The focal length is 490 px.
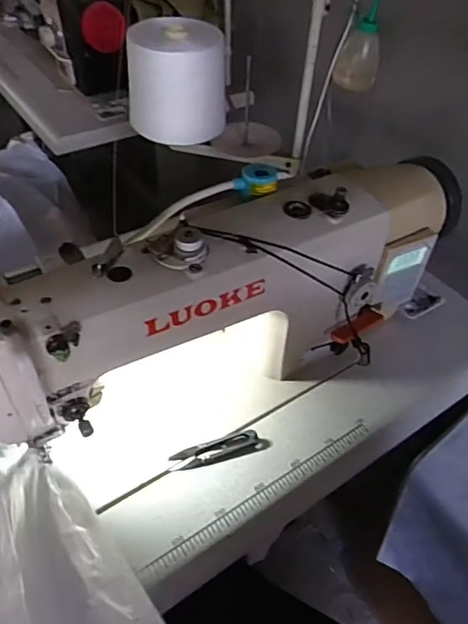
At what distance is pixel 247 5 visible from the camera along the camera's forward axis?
3.864 feet

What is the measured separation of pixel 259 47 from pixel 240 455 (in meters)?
1.029

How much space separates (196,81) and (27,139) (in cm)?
94.8

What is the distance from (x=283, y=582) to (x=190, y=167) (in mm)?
1134

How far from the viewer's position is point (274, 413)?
1.967 feet

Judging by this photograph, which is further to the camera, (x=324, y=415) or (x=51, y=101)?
(x=51, y=101)

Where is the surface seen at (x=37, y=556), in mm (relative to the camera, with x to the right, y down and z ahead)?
(-168, 210, 422)

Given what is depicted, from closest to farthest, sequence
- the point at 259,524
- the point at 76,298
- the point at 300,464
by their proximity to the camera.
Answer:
the point at 76,298
the point at 300,464
the point at 259,524

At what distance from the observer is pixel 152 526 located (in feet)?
1.631

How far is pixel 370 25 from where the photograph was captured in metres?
0.737

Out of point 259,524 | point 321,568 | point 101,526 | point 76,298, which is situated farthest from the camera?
point 321,568

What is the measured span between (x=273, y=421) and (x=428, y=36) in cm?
86.2

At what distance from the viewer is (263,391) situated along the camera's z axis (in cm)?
68.6

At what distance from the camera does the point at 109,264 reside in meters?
0.442

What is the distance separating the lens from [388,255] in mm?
580

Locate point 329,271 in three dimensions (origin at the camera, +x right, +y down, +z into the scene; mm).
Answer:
(107, -45, 549)

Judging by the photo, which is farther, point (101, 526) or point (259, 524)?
point (259, 524)

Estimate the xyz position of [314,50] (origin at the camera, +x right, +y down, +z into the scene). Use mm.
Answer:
(126, -411, 781)

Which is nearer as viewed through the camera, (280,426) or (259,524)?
(280,426)

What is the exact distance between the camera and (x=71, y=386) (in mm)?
434

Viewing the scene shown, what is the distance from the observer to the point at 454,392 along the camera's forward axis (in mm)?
750

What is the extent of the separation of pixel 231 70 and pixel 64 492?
1155 mm

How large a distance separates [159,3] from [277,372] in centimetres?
90.3
